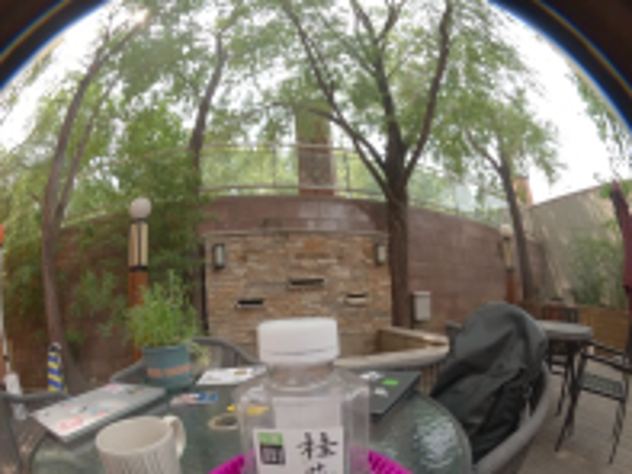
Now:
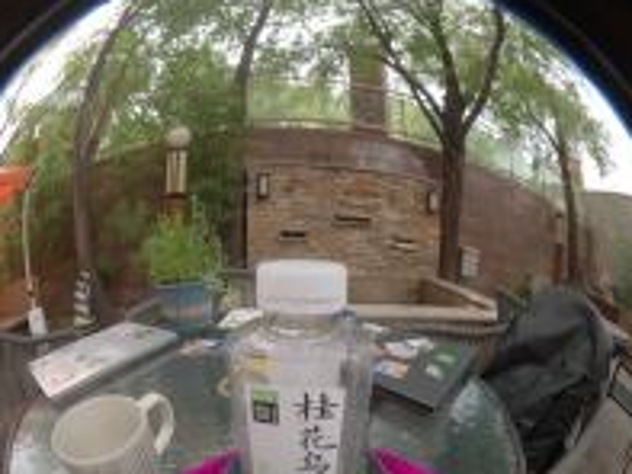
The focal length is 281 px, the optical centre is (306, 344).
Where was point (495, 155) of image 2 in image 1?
[440, 194]
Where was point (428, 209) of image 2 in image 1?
[377, 262]
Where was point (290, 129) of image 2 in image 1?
[242, 197]
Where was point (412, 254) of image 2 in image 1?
[365, 308]
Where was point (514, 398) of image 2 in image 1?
[461, 405]
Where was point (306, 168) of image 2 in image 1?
[258, 235]
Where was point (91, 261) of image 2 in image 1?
[61, 331]
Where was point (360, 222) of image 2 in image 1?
[313, 283]
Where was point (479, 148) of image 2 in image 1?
[424, 191]
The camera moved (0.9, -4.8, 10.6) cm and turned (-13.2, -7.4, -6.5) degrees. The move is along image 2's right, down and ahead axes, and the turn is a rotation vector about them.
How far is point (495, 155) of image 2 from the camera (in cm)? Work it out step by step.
In image 1: (440, 194)
Lens distortion: too large to triangulate
Estimated depth ~ 273.1 cm
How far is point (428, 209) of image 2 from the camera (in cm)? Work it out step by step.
In image 1: (377, 262)
Lens distortion: too large to triangulate
Estimated depth ~ 300.0 cm
